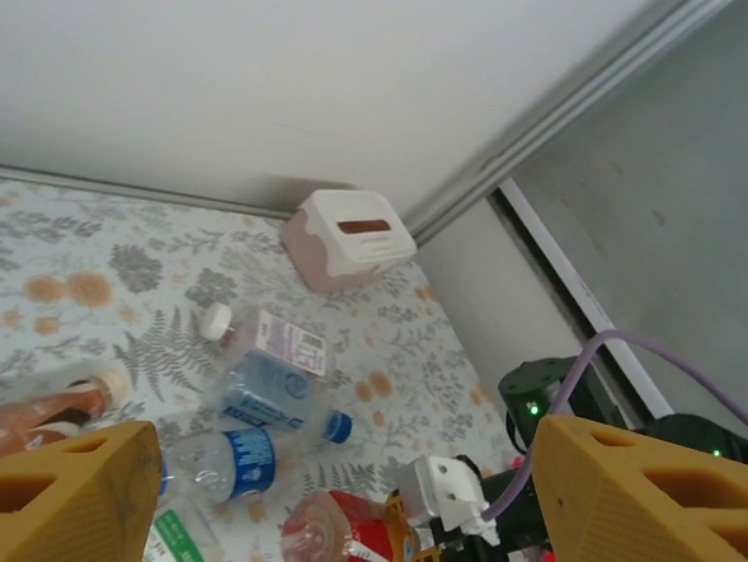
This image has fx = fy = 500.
Measured sideways from the fingers, the position of the white cap near column 216, row 323 is 12.9 centimetres left.
Measured from the camera, the white cap near column 216, row 323 is 51.5 centimetres away.
